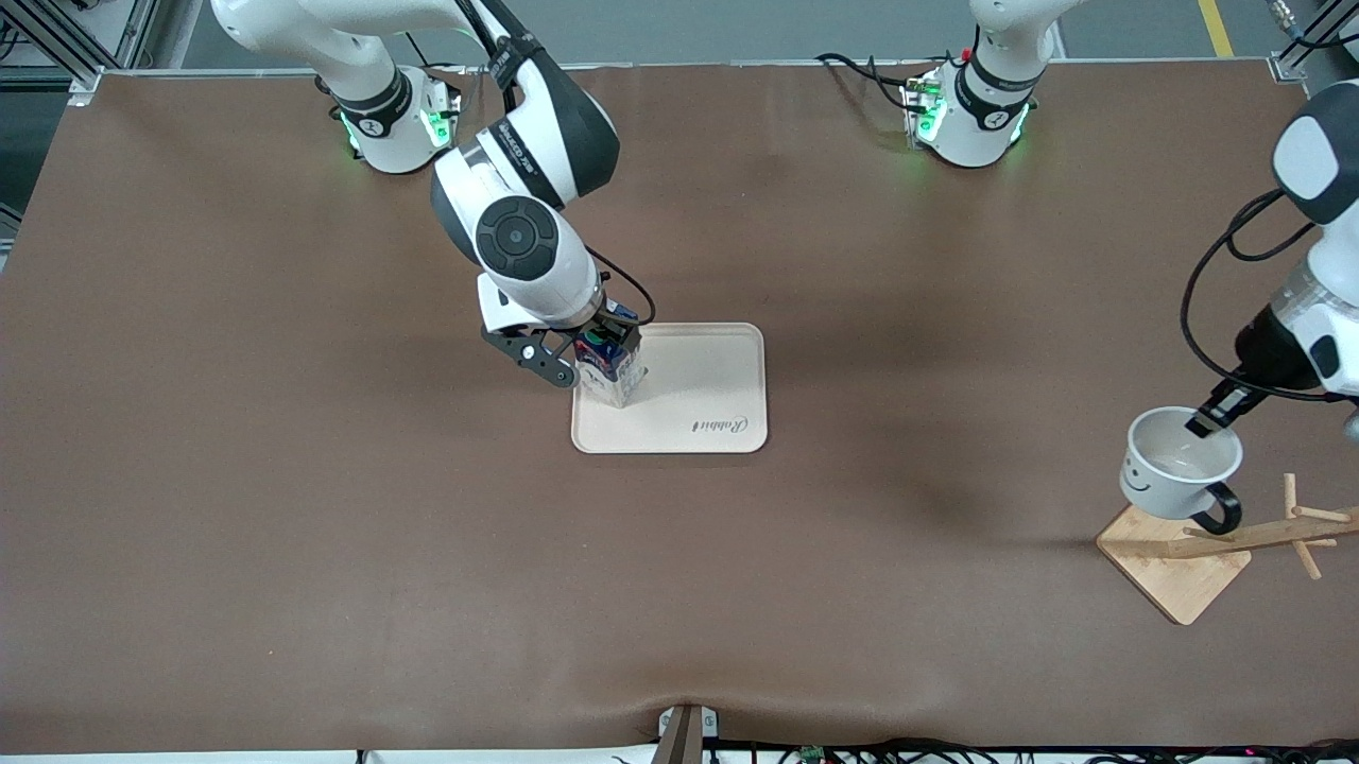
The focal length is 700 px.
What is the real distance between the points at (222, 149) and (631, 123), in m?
0.767
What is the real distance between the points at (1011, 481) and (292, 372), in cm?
116.2
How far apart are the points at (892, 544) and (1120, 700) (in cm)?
35.7
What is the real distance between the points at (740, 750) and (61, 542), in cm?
105.8
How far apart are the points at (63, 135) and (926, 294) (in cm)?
162.6
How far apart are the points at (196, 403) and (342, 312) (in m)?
0.267
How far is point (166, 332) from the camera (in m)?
1.179
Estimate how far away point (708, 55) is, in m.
2.407
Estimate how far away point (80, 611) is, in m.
1.019
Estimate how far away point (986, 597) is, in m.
1.004
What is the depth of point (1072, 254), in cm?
120.0
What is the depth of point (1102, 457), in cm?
107.6
